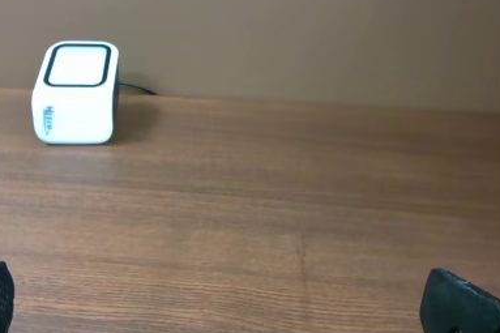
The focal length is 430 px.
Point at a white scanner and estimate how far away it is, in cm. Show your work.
Position in the image: (75, 89)
Endpoints: (34, 90), (117, 94)
Size in pixels = sqrt((117 - 34)^2 + (94 - 90)^2) = 83 px
Physical size: about 9.1 cm
Depth = focal length * physical size / size in pixels = 430 * 9.1 / 83 = 47.1 cm
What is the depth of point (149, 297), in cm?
30.6
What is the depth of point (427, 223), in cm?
39.4
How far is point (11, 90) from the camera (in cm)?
62.3
